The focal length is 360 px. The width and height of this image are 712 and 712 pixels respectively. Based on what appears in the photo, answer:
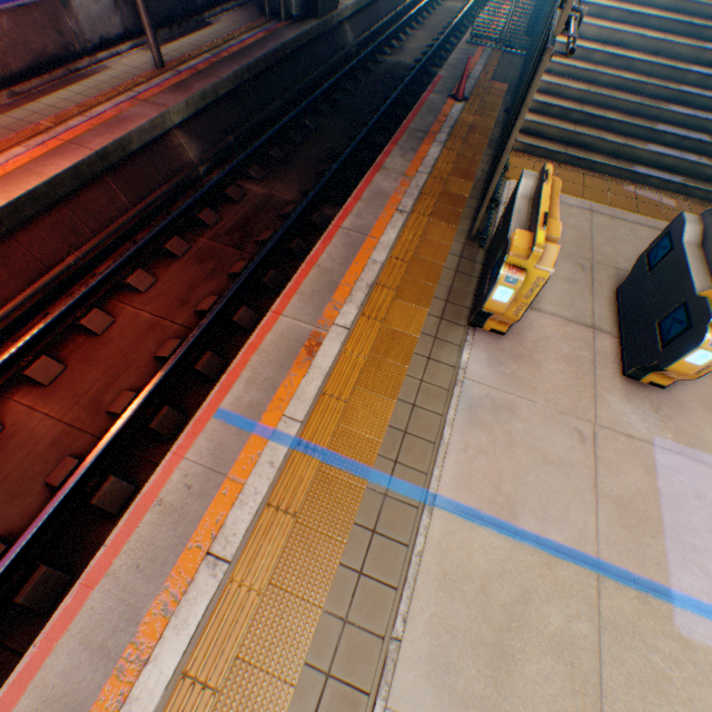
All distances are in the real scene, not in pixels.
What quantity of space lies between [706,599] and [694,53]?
9.68 m

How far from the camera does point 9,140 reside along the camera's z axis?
620cm

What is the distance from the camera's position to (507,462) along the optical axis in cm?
368

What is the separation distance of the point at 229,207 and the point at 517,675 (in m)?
8.52

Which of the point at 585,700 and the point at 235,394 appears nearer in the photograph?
the point at 585,700

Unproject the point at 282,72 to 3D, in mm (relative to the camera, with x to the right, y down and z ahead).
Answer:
(-2192, -8388, 10547)

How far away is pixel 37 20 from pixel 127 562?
33.9 ft

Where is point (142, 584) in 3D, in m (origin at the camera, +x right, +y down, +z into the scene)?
(-1.72, 1.85, 2.87)

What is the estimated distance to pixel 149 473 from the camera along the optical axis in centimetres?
451

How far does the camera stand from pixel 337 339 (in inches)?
173

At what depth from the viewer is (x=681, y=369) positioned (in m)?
3.70

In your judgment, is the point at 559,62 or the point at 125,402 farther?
the point at 559,62

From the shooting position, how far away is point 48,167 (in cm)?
592

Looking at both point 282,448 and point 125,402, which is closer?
point 282,448

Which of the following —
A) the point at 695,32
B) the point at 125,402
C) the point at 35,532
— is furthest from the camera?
the point at 695,32

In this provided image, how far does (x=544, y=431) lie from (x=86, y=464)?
5.25 meters

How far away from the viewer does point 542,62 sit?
3.81 meters

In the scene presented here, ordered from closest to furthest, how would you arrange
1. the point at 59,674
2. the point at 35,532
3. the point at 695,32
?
the point at 59,674
the point at 35,532
the point at 695,32

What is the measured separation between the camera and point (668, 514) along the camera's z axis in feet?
11.5

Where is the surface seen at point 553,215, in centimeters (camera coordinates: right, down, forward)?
(224, -160, 404)

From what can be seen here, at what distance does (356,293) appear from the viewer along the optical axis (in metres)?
4.88

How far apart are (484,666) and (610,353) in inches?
152

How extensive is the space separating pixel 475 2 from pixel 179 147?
70.0ft
